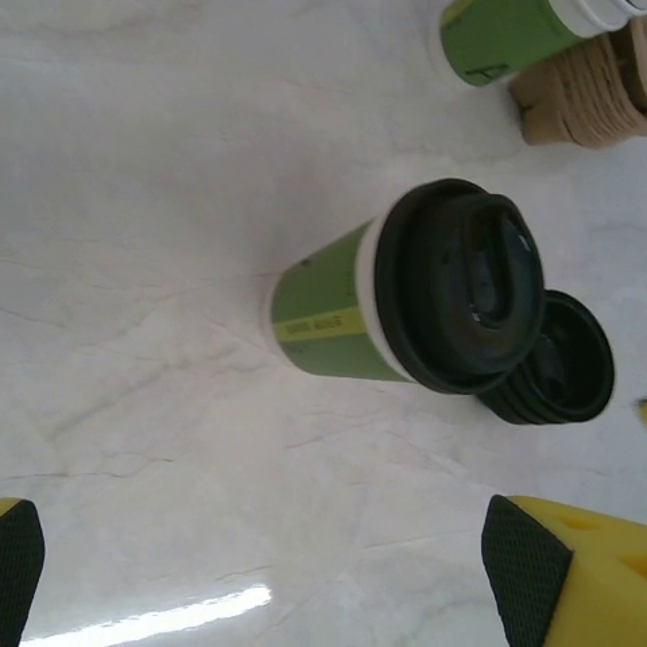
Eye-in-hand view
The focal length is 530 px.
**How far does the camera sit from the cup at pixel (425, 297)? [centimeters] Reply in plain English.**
As far as I can tell, the cup at pixel (425, 297) is 19.4 cm from the camera.

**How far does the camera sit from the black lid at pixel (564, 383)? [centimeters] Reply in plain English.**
As far as I can tell, the black lid at pixel (564, 383) is 36.4 cm from the camera.

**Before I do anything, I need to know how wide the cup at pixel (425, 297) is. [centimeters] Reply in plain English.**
A gripper closing on the cup at pixel (425, 297) needs an opening of about 8.0 cm.

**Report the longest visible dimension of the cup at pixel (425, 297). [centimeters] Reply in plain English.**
From one end to the other, the cup at pixel (425, 297) is roughly 11.9 cm.

